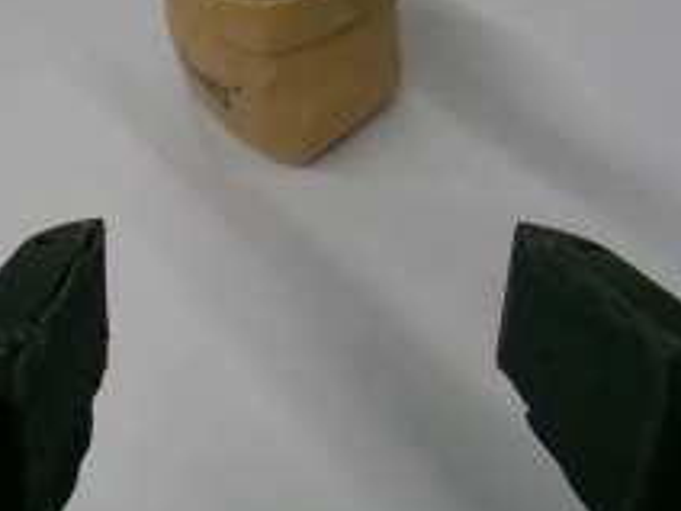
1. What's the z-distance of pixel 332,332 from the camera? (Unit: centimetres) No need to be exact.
Maybe 22 centimetres.
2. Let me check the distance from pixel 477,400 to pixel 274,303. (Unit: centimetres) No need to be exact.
Estimated: 7 centimetres.
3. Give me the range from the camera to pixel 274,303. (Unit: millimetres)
228 millimetres from the camera.
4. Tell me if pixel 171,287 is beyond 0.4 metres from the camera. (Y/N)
N
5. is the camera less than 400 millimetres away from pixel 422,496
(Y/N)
Y
